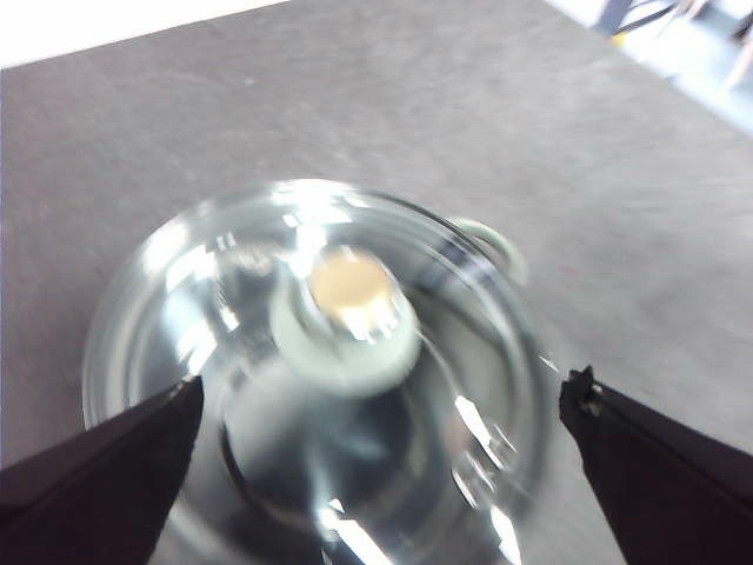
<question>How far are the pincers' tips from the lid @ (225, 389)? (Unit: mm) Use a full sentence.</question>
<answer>The straight-line distance between the gripper tips and the lid @ (225, 389) is 236 mm.</answer>
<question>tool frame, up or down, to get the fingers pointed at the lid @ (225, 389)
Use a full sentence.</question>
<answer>To aim directly at the lid @ (225, 389), the end effector must shift, in its own frame, down.</answer>
